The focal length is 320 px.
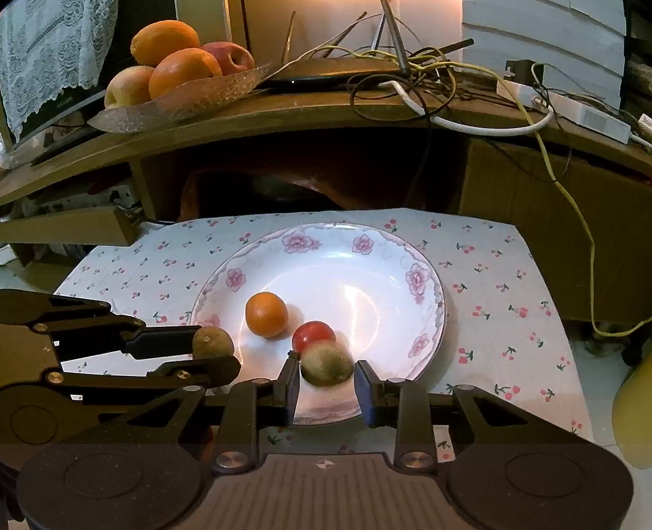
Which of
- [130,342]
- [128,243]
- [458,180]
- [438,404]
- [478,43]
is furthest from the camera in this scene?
[478,43]

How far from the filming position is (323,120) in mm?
288

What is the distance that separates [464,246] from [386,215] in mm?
89

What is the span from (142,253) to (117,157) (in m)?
0.129

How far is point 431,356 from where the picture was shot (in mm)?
171

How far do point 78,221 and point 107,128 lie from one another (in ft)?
0.561

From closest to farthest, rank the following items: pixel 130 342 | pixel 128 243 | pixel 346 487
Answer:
pixel 346 487 < pixel 130 342 < pixel 128 243

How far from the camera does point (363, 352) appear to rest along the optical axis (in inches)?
8.33

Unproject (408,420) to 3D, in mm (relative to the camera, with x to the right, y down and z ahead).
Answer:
(21, 39, 71)

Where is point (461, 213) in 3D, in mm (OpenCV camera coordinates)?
(156, -62, 339)

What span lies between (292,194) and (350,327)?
0.831 feet

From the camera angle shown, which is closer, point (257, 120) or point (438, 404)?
point (438, 404)

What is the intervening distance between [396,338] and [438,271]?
92mm

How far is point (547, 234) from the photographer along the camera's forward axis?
0.309 meters

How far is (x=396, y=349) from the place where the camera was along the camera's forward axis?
20.5cm

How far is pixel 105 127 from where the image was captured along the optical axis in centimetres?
28.7

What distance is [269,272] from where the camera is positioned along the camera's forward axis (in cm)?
27.7

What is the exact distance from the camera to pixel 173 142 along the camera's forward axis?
0.304 m

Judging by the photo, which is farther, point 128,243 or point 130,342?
point 128,243

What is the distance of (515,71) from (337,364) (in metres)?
0.529

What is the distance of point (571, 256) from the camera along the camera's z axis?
1.020 feet

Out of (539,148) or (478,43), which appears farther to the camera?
(478,43)

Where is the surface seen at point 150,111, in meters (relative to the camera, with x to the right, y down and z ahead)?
(-0.186, -0.168, 0.270)
